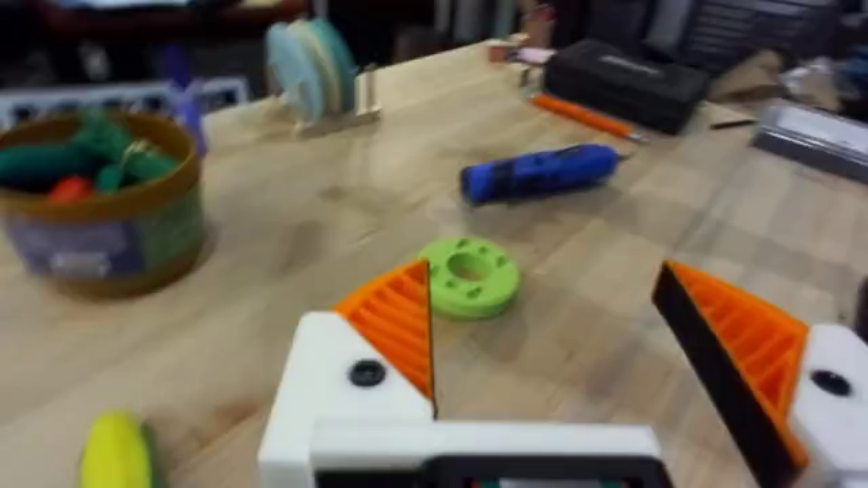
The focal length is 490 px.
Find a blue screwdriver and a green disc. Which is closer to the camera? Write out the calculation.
Blue screwdriver: at (544, 172), depth ~ 54.2 cm
Green disc: at (467, 275), depth ~ 43.6 cm
Comparison: 43.6 < 54.2
Answer: green disc
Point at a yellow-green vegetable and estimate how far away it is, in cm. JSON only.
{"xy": [117, 454], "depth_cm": 25.3}
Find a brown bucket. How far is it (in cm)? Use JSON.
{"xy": [101, 222], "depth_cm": 32.6}
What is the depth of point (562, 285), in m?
0.446
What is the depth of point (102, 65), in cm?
136.1
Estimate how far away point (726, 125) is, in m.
0.799
